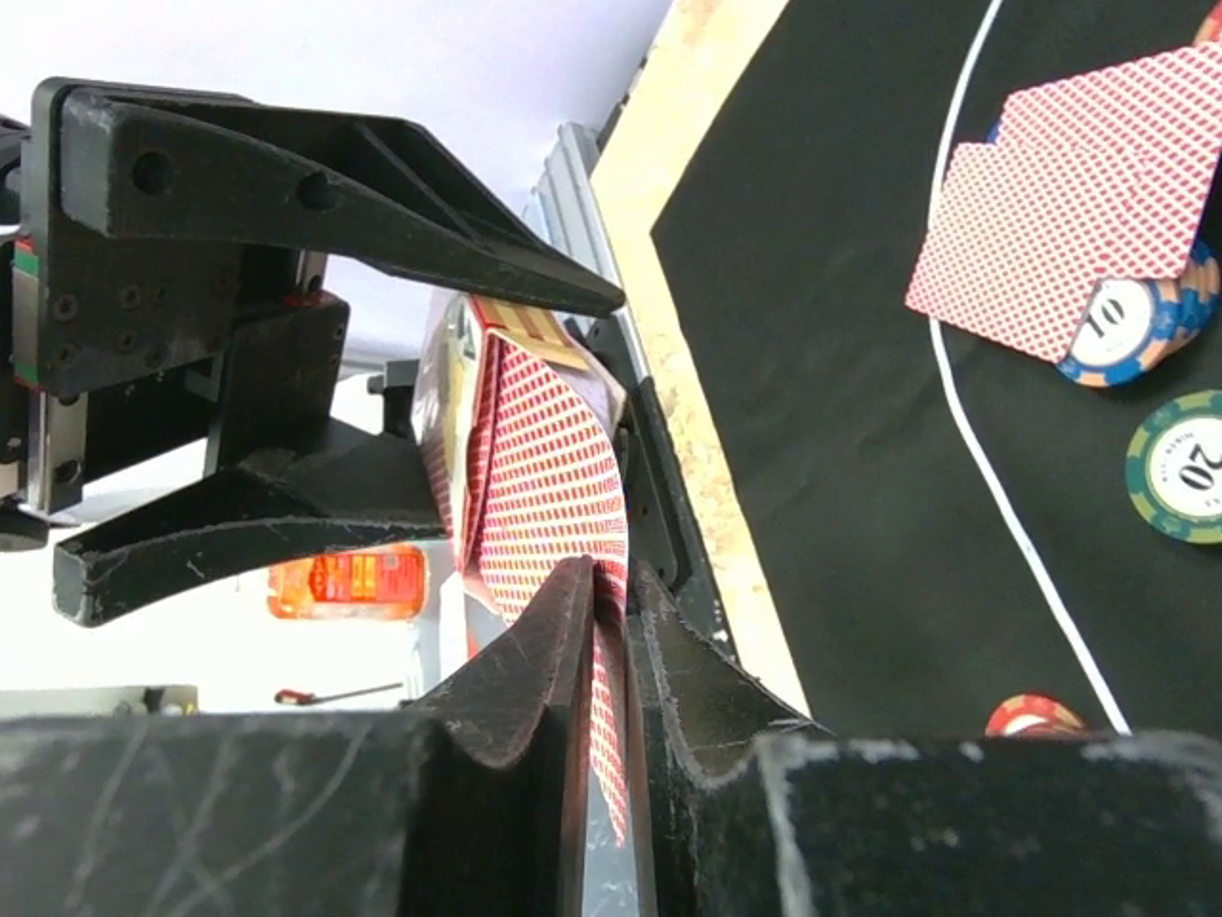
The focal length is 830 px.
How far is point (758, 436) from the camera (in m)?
0.41
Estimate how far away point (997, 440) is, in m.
0.29
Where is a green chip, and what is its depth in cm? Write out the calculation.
Position in the image: (1215, 449)
Edge pixels: (1215, 390), (1215, 543)
Span in pixels = 543 − 390 = 153 px
Actual span ≈ 4.0 cm
Depth = focal length × actual span / span in pixels = 830 × 4.0 / 153 = 21.7 cm
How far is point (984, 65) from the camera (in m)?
0.30
